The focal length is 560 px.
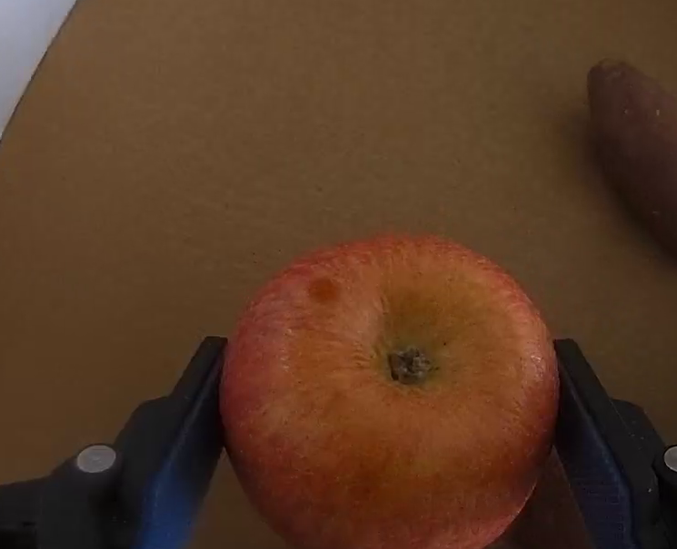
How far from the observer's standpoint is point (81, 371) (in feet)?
0.51

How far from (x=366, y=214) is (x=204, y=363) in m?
0.09

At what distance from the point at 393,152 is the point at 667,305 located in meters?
0.12

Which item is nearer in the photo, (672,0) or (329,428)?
(329,428)

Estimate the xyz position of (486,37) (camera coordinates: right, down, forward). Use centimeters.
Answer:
(5.7, -9.2, 19.9)

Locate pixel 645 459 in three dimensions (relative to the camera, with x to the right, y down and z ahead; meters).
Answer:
(0.048, 0.031, 0.077)

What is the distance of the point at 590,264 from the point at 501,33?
0.10 metres

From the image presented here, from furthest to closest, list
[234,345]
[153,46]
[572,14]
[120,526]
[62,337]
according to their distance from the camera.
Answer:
[572,14] → [153,46] → [62,337] → [234,345] → [120,526]

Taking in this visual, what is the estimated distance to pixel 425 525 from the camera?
3.05 inches

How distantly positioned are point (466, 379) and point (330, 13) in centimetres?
15.7

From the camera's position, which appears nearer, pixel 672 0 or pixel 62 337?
pixel 62 337

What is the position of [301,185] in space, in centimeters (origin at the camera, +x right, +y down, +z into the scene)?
(-1.2, -2.8, 17.6)

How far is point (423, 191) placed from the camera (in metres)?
0.18

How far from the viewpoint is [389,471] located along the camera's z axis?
0.253 ft

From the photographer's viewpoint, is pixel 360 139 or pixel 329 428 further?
pixel 360 139

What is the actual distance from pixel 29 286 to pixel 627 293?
0.666 ft

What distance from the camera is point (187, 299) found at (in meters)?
0.16

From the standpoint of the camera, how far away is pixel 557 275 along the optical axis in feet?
0.60

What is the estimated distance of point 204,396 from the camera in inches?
3.83

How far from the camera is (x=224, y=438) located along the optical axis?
10.2 centimetres

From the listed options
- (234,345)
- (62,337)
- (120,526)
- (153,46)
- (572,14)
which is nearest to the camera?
(120,526)

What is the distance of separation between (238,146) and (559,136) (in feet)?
0.39

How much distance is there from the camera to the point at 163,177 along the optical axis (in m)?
0.17
